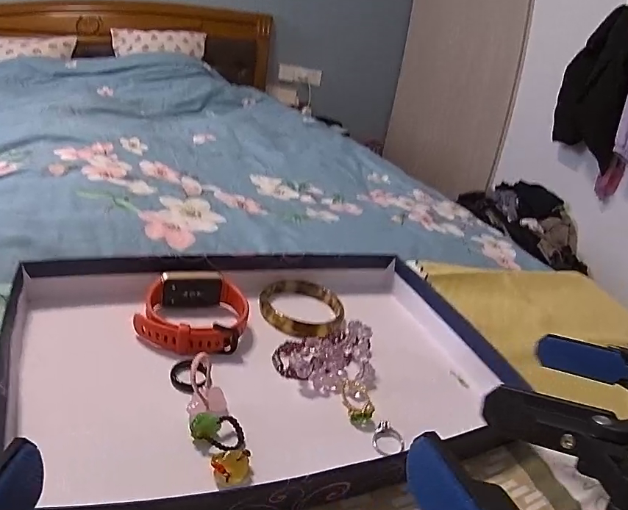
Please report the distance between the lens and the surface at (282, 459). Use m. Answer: 0.206 m, roughly.
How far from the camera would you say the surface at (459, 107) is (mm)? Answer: Close to 2251 mm.
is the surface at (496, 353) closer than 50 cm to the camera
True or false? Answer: True
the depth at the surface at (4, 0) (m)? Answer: The surface at (4, 0) sits about 1.561 m away.
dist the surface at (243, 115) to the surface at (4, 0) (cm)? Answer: I'd say 142.1 cm.
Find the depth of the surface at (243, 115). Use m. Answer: 1.539 m or so.
